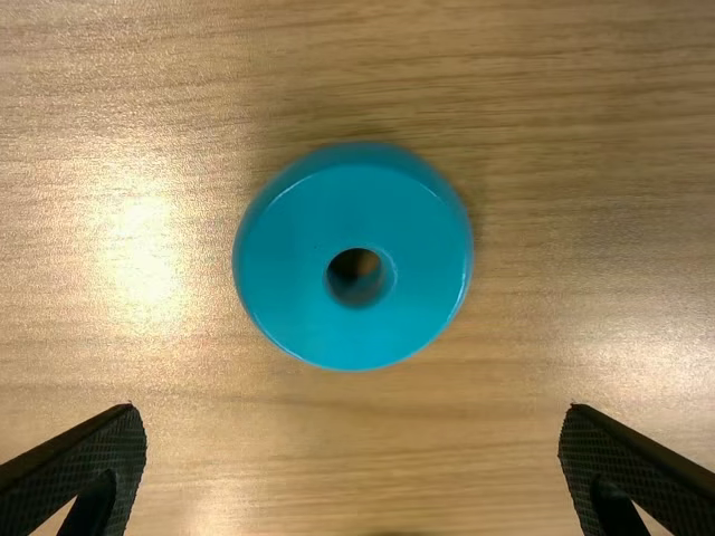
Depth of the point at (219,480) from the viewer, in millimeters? I'd say 162 mm.
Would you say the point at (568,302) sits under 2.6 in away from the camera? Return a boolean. False
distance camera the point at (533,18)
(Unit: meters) That's 0.103 m.
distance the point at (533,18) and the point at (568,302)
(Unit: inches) I'd say 3.2 in.
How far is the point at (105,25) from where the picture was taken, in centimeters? Looks like 10.0 cm.
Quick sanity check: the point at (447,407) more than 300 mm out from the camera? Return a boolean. False
